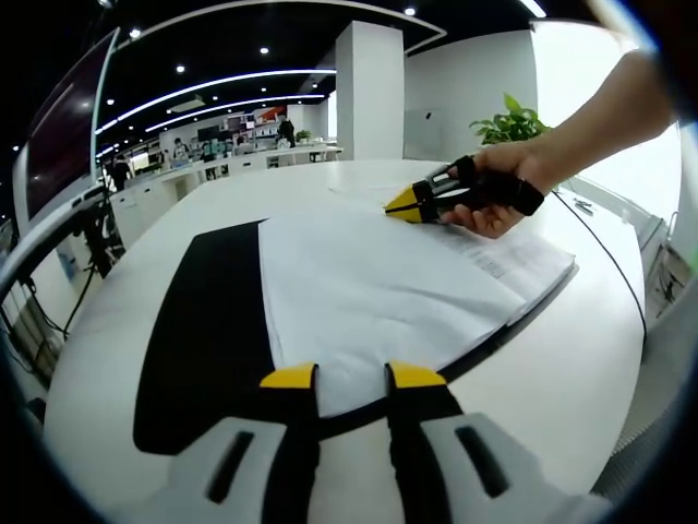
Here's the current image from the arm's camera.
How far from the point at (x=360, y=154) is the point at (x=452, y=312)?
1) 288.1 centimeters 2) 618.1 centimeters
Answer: 1) 288.1 centimeters
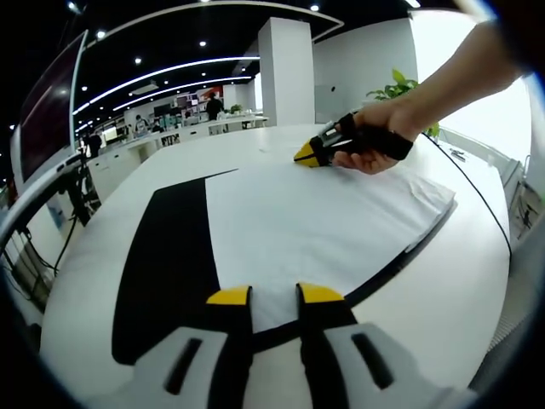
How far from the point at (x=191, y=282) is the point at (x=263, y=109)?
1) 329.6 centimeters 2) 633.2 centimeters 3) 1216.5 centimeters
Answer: 1) 329.6 centimeters
